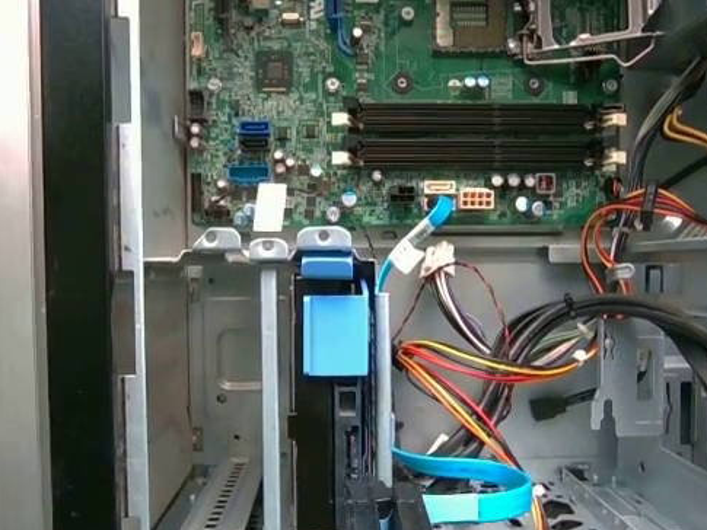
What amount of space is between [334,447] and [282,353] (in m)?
0.036

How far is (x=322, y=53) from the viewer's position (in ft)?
1.074

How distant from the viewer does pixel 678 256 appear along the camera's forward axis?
278 mm

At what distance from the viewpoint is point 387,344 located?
7.76 inches

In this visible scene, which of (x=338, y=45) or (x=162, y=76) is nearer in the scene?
(x=162, y=76)

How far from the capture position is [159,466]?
249 millimetres

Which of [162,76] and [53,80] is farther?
[162,76]

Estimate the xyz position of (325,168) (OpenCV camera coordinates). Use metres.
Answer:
(-0.016, -0.054, 0.326)

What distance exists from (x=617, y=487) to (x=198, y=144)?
1.004ft

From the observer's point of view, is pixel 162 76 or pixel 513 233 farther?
pixel 513 233

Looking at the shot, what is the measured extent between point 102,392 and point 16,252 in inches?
8.55

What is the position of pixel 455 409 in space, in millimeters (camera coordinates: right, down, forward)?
(48, 69, 271)

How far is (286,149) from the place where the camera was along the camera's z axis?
0.326 meters

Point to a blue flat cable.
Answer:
(505,503)

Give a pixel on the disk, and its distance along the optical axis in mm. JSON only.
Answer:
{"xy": [334, 334], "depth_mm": 186}

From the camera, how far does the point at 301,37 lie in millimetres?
327

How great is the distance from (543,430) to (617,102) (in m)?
0.196

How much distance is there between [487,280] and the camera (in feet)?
1.127

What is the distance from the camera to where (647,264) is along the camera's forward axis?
30.4 centimetres
